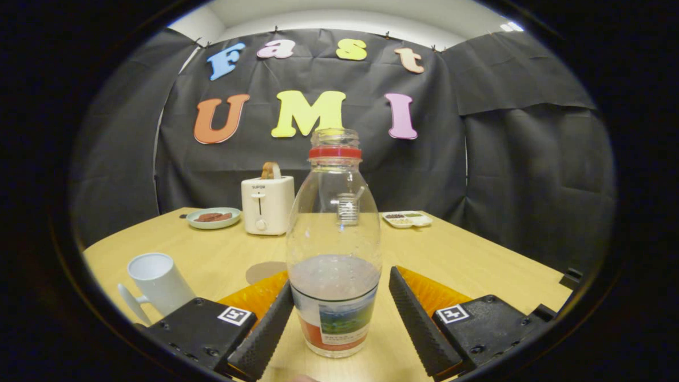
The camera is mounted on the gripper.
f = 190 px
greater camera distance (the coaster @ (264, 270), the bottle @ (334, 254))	The coaster.
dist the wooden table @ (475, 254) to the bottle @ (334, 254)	39.0 cm.
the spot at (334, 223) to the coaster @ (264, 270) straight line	26.8 cm.
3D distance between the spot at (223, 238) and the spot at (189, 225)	19.8 cm.
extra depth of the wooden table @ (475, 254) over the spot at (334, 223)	21.5 cm.
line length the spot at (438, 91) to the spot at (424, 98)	15.9 cm.
